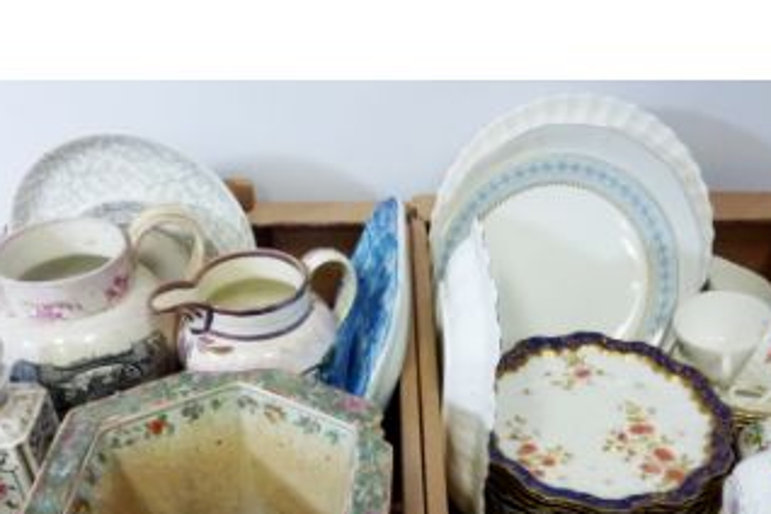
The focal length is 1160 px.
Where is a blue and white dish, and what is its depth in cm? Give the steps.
Location: (575, 226)
Endpoints: (452, 166), (706, 270)
Apparent size = √((706 − 452)² + (270 − 166)²) = 274 px
Actual size ≈ 27.0 cm
Depth = focal length × actual size ÷ apparent size = 1160 × 27.0 ÷ 274 = 114.3 cm
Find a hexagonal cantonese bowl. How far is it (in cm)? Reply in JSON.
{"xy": [207, 498], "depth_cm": 92.8}
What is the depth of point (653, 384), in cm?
109.8
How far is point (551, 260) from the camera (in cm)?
115.6
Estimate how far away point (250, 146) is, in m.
1.200
